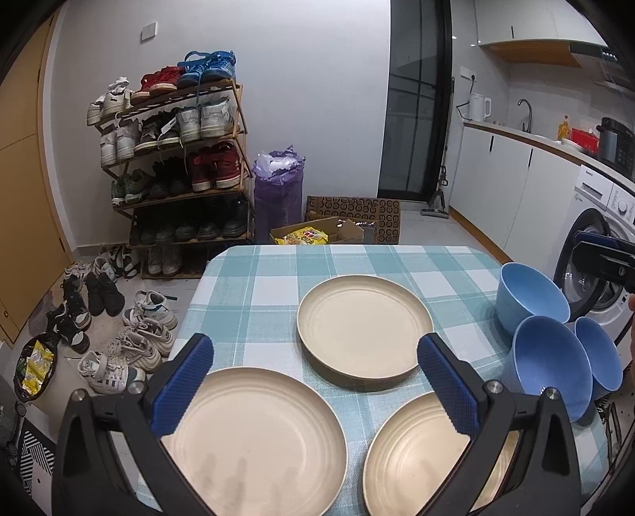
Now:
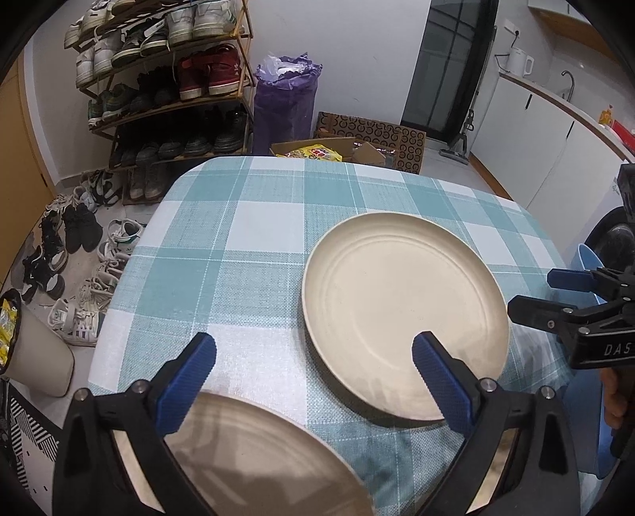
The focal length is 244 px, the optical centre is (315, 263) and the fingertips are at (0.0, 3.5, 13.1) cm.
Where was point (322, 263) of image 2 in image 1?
[308, 307]
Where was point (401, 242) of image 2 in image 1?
[360, 292]
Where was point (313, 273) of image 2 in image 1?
[303, 313]
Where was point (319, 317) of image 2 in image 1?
[308, 337]
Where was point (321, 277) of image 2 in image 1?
[308, 315]
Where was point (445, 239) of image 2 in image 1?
[388, 286]
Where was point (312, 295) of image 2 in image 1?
[303, 325]
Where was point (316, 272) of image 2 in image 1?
[304, 313]
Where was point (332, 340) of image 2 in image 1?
[315, 346]
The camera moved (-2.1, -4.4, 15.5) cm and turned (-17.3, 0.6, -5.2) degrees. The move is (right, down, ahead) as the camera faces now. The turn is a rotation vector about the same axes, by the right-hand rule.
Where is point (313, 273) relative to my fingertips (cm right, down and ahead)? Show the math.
Same point in image 1: (303, 313)
Lens distortion: small
Without the rotation = (303, 313) rotated by (17.3, -0.6, 5.2) degrees = (300, 237)
Parallax in y = 237 - 273 = -36 px
Pixels from centre = 237 - 263 = -26 px
Depth = (focal length * move down - pixels from centre * move ahead) / parallax = (244 * (-4.4) - (-26) * 15.5) / (-36) = (-1073.6 - (-403)) / (-36) = -670.6 / (-36) = 18.6 cm
Right of the camera = (x - centre x) * depth / focal length = (313 - 315) * 18.6 / 244 = -0.2 cm
Down from the camera = (y - centre y) * depth / focal length = (273 - 263) * 18.6 / 244 = 0.8 cm
Offset = (right, down, depth) - fingertips = (-0.2, 0.8, 18.6) - (0.0, 3.5, 13.1) = (-0.2, -2.7, 5.5) cm
Is that point where the fingertips would close? no
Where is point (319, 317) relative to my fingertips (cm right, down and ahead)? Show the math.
Same point in image 1: (308, 337)
Lens distortion: small
Without the rotation = (308, 337) rotated by (17.3, -0.6, 5.2) degrees = (303, 260)
Parallax in y = 260 - 317 = -57 px
Pixels from centre = 260 - 263 = -3 px
Depth = (focal length * move down - pixels from centre * move ahead) / parallax = (244 * (-4.4) - (-3) * 15.5) / (-57) = (-1073.6 - (-46.5)) / (-57) = -1027.1 / (-57) = 18.0 cm
Right of the camera = (x - centre x) * depth / focal length = (319 - 315) * 18.0 / 244 = 0.3 cm
Down from the camera = (y - centre y) * depth / focal length = (317 - 263) * 18.0 / 244 = 4.0 cm
Offset = (right, down, depth) - fingertips = (0.3, 4.0, 18.0) - (0.0, 3.5, 13.1) = (0.3, 0.5, 4.9) cm
Is that point where the fingertips would close? no
